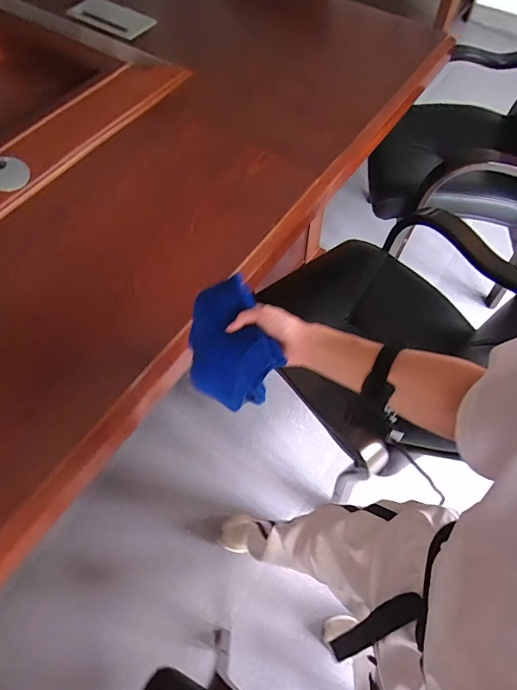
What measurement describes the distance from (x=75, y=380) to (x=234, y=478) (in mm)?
606

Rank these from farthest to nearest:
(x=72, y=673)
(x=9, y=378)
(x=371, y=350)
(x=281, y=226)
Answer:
(x=72, y=673), (x=9, y=378), (x=281, y=226), (x=371, y=350)

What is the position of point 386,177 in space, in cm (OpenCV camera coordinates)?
(47.6, -61.5, 155.6)

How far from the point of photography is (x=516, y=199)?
128.0 centimetres

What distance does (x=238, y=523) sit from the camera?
1.19 m

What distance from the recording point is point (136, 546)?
1.24 m

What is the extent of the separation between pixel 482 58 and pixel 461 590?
1670mm

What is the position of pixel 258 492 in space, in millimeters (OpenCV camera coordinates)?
(1, 494, 1349)

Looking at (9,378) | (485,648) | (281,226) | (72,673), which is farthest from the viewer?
(72,673)

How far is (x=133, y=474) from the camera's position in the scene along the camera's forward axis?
1331 mm

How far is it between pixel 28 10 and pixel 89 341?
41.66 inches

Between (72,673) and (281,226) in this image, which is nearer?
(281,226)

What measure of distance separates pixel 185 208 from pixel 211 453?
830 millimetres

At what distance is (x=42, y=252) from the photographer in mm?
977

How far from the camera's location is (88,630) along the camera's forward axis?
3.814 ft

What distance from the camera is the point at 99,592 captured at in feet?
3.94

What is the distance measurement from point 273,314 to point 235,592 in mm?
1012

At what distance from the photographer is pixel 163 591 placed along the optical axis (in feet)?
3.90

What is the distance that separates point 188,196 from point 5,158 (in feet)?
1.39

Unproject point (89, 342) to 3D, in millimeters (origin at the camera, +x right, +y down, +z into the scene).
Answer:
(-421, -3, 1046)

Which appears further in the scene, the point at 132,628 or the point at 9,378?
the point at 132,628

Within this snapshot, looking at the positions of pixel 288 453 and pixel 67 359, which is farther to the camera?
pixel 288 453

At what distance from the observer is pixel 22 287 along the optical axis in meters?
0.99
